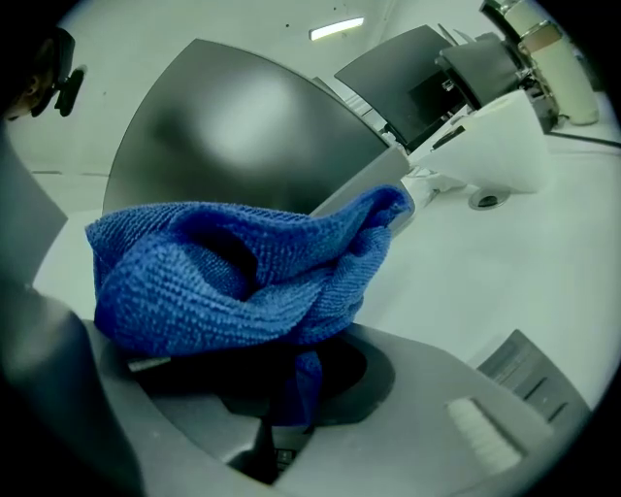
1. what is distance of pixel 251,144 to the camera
About 13.4 inches.
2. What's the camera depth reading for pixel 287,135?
About 13.8 inches.
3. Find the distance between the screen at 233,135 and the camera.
About 13.1 inches.
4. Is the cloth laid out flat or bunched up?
The cloth is bunched up.
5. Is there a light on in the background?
Yes, there is a bright light.
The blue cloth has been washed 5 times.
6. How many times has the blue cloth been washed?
The blue cloth has been washed 5 times.
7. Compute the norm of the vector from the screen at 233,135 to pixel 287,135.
About 6.2 inches.
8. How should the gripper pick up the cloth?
Pinch a raised fold and lift gently.
